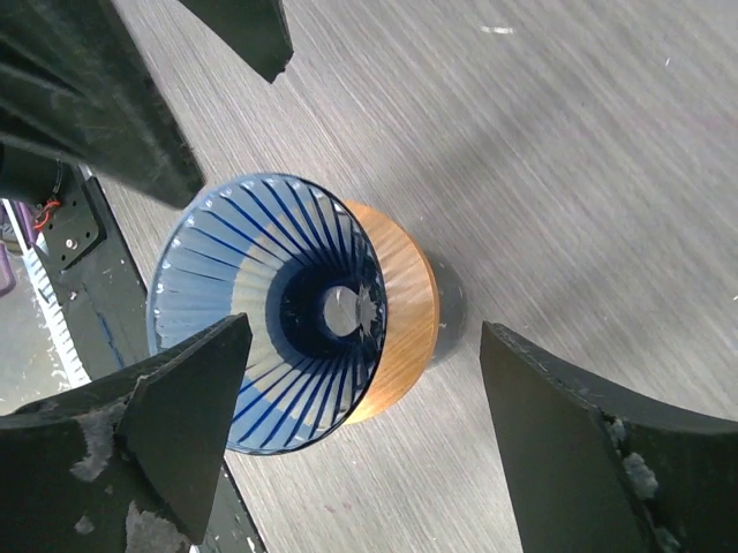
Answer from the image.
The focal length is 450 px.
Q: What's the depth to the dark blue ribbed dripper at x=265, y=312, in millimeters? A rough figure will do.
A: 203
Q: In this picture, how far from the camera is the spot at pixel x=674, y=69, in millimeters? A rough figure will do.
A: 282
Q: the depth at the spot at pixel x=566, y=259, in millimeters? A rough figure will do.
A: 297
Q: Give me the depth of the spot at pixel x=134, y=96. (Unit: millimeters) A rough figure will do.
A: 105
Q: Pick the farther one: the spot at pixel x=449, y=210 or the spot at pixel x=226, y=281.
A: spot at pixel x=449, y=210
